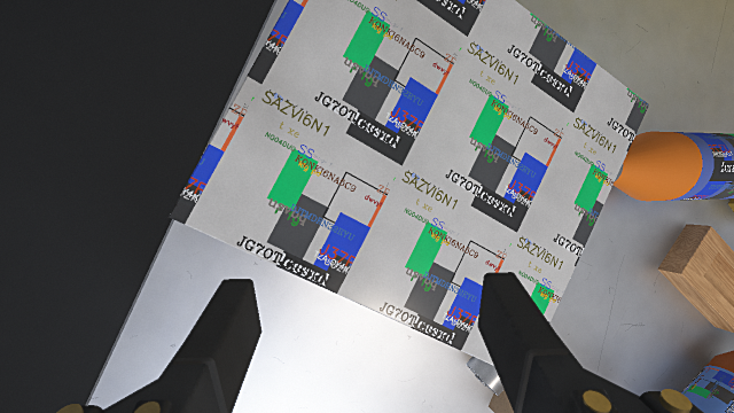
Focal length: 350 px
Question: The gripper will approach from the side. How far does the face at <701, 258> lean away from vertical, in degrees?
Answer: 90°

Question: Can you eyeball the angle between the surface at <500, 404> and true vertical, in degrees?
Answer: 0°

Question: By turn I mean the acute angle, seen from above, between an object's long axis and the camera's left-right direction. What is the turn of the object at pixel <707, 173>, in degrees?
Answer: 1°

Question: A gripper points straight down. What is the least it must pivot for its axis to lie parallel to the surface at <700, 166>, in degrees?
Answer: 86°

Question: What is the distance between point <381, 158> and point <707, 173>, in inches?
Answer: 11 inches

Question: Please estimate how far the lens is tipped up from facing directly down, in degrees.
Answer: 14°

